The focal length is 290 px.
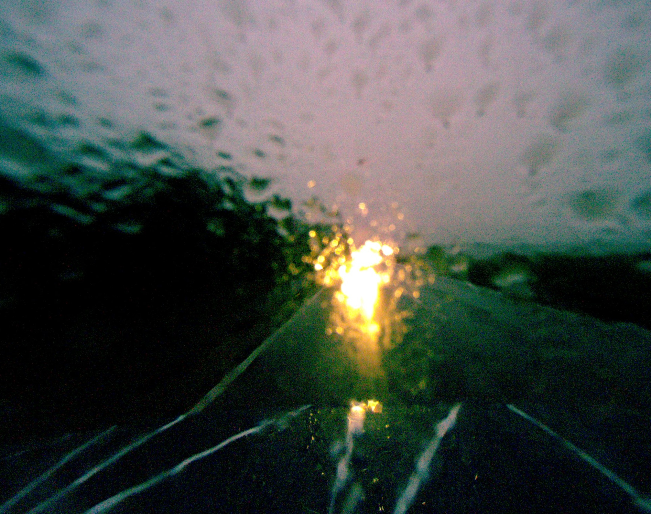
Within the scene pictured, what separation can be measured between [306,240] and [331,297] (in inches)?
1164

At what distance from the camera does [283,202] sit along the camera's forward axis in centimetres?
3406

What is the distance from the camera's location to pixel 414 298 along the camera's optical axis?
10.1 metres

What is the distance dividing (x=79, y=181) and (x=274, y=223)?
1933cm

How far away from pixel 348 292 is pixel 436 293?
3.62 meters

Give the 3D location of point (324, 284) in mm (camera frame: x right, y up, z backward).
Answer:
(-15, -1571, -17095)

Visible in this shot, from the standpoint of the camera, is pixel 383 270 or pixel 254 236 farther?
pixel 383 270

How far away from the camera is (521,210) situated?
2209 mm

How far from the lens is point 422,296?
10.6 m

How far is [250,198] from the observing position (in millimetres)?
19346

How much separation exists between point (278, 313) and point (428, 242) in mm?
7542

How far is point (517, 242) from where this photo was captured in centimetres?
197

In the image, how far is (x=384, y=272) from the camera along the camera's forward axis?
23.4 m

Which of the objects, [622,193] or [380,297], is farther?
[380,297]

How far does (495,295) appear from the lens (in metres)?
11.0

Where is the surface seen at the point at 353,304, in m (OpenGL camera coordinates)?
(0.94, -1.54, -9.52)

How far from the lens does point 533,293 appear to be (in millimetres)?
10367

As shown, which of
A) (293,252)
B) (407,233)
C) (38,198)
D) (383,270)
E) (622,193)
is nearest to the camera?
(622,193)

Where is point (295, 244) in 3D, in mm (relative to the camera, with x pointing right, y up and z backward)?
(-3201, 1398, -33242)

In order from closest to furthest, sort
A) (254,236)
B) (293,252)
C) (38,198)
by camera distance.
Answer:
(38,198) → (254,236) → (293,252)

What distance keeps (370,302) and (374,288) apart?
153 inches

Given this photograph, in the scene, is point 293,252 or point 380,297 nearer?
point 380,297

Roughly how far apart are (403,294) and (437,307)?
8.91 ft
